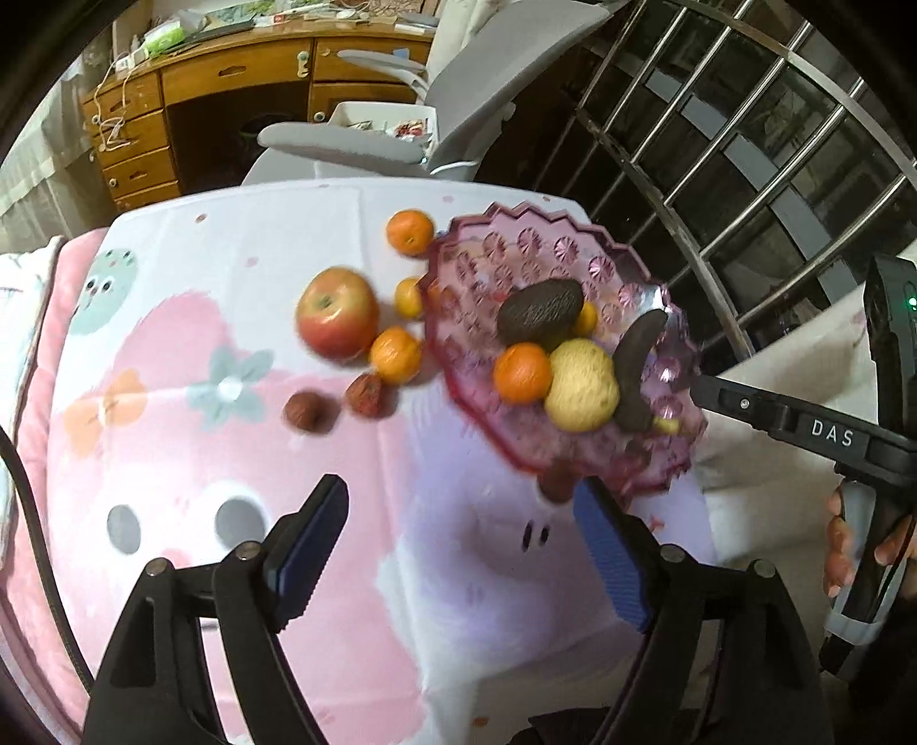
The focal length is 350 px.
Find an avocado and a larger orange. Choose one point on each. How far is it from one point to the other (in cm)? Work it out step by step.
Avocado: pixel (539, 314), depth ≈ 26.0 cm
Larger orange: pixel (523, 376), depth ≈ 24.4 cm
Gap across the image ≈ 5.0 cm
Depth gap = 26.0 − 24.4 = 1.6 cm
Total distance = √(gap across the image² + depth gap²) = √(5.0² + 1.6²) = 5.2 cm
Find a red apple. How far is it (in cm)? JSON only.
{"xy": [339, 306], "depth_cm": 22.5}
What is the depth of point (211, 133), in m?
0.857
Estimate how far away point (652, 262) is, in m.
0.507
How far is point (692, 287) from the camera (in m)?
0.439
